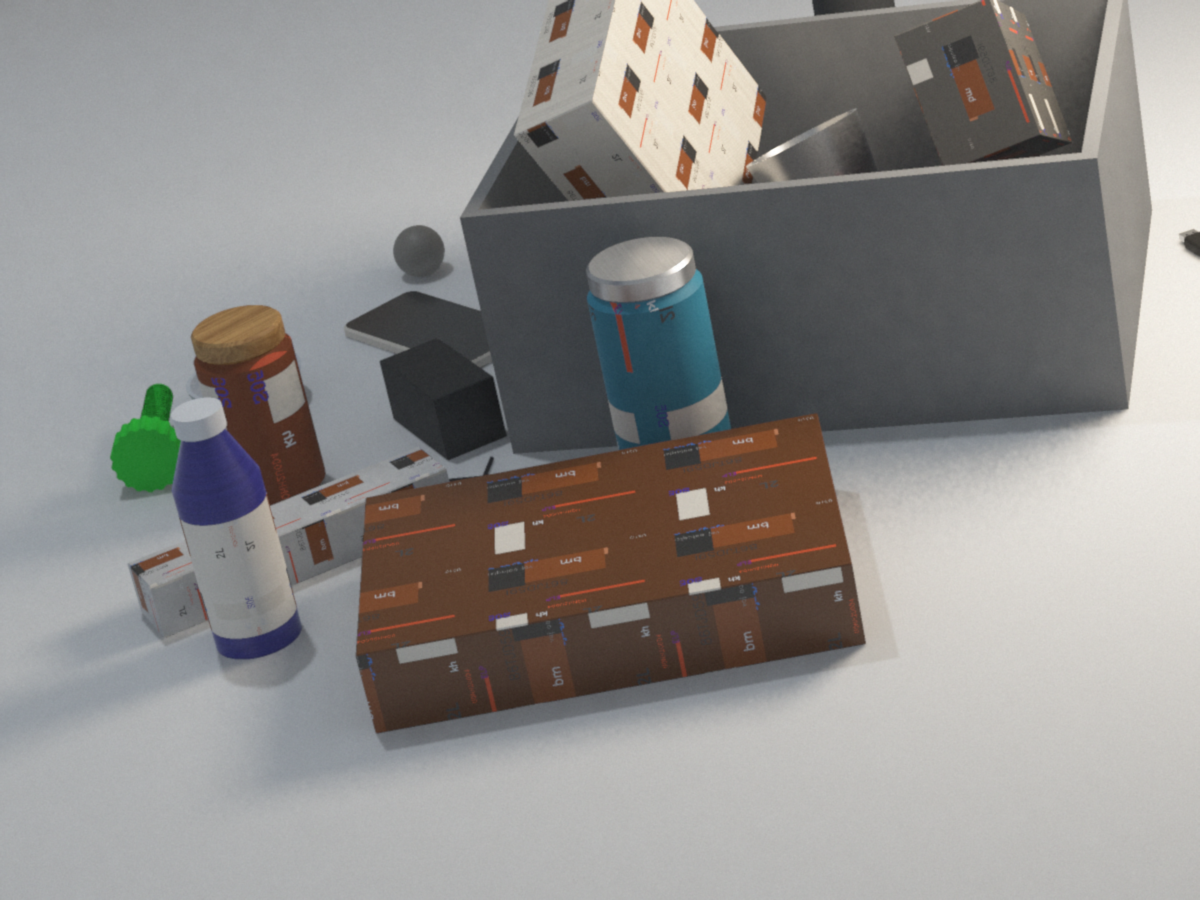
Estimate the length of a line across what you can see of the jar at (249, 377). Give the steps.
True size ≈ 12.9 cm
Edges: (230, 308), (283, 500)
Apparent size = sqrt((283 - 230)^2 + (500 - 308)^2) = 199 px
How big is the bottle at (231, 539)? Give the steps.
True size ≈ 16.1 cm
Edges: (193, 400), (264, 655)
Apparent size = sqrt((264 - 193)^2 + (655 - 400)^2) = 265 px
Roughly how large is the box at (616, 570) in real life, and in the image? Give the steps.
True size ≈ 27.9 cm
Edges: (358, 618), (843, 528)
Apparent size = sqrt((843 - 358)^2 + (618 - 528)^2) = 493 px
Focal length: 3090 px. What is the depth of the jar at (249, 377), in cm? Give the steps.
Distance from the camera = focal length * true size / apparent size = 3090 * 12.9 / 199 = 200.3 cm
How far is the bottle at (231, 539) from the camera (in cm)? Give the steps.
Distance from the camera = focal length * true size / apparent size = 3090 * 16.1 / 265 = 187.7 cm
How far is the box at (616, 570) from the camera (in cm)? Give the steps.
Distance from the camera = focal length * true size / apparent size = 3090 * 27.9 / 493 = 174.9 cm
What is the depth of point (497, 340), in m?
1.985
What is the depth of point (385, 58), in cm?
277.6
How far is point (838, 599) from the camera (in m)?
1.715
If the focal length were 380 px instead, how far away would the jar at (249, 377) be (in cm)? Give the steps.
Distance from the camera = focal length * true size / apparent size = 380 * 12.9 / 199 = 24.6 cm
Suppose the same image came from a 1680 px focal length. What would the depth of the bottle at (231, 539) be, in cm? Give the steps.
Distance from the camera = focal length * true size / apparent size = 1680 * 16.1 / 265 = 102.1 cm
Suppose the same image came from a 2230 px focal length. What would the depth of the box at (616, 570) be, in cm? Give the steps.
Distance from the camera = focal length * true size / apparent size = 2230 * 27.9 / 493 = 126.2 cm
